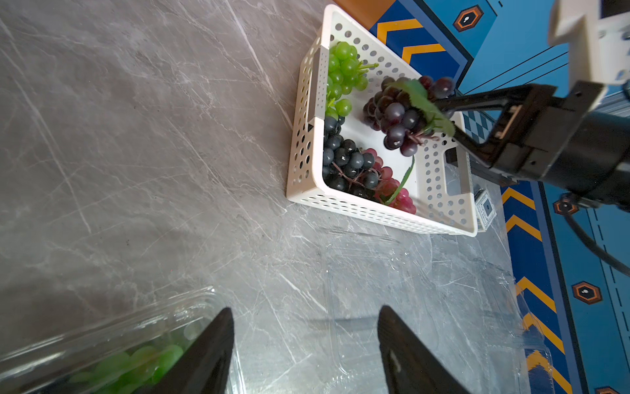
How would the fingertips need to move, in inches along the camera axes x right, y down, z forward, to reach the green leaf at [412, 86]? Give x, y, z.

(4.6, -6.4, 6.0)

